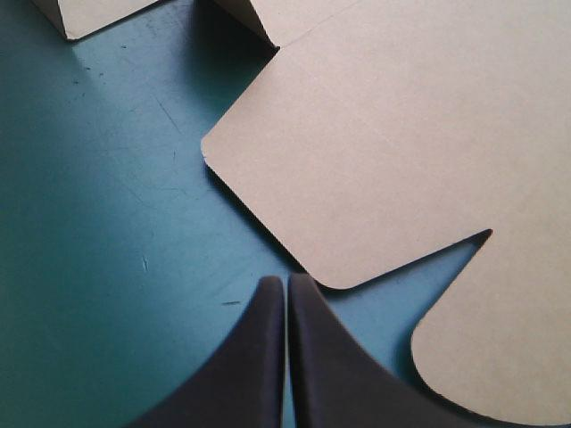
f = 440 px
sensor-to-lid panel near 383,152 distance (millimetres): 285
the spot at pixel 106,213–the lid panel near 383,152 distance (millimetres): 172
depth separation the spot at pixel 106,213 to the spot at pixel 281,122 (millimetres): 39
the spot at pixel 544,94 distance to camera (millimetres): 316
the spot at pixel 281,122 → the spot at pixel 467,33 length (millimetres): 170
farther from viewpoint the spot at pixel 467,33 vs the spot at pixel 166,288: spot at pixel 467,33
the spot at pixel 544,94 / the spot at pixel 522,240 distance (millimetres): 122
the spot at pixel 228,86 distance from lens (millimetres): 304
